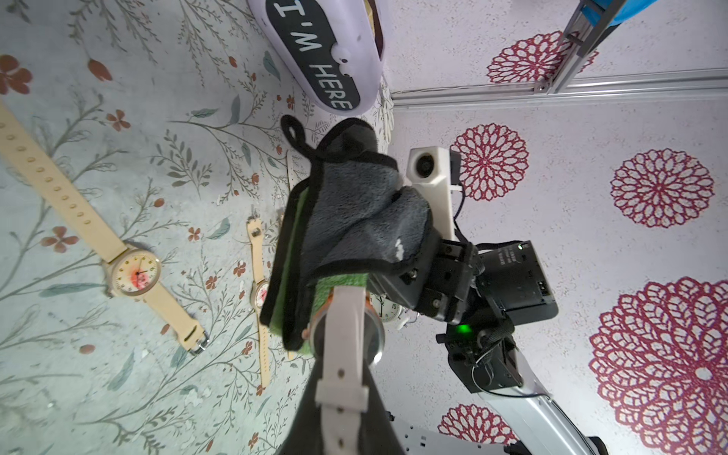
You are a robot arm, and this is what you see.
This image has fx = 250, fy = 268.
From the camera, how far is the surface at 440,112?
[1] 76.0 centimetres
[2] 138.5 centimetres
1
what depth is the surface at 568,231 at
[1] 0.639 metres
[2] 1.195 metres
1
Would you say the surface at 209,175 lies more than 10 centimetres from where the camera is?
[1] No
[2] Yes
2
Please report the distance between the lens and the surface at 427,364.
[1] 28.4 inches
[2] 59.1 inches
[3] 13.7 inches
1
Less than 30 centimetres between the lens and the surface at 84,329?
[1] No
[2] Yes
2
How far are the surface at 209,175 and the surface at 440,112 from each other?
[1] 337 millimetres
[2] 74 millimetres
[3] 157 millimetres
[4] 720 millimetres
4
